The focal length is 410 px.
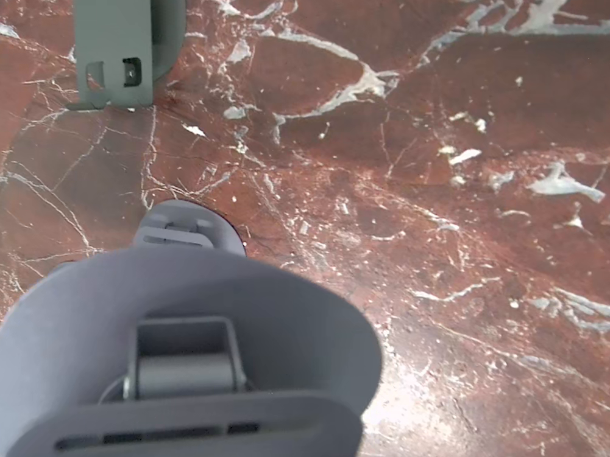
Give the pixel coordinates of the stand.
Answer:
[178, 350]

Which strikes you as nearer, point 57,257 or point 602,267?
point 602,267

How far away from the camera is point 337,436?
72 mm

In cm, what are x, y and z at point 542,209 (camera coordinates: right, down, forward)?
(10.1, -0.8, 22.6)

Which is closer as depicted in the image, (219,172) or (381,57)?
(381,57)

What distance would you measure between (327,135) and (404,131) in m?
0.04

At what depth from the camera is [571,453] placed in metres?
0.24

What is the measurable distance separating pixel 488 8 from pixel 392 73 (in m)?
0.04

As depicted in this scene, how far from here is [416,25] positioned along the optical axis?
8.75 inches

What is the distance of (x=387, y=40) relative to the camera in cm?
22.5

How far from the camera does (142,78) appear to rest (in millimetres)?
230

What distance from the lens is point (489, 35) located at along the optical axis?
219 millimetres

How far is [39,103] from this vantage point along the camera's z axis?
26.5 cm

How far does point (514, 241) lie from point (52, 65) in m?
0.30

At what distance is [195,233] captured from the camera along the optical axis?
0.24 meters

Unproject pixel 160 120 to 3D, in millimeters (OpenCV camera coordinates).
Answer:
(-93, -66, 251)

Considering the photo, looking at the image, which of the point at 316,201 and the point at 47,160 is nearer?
the point at 316,201
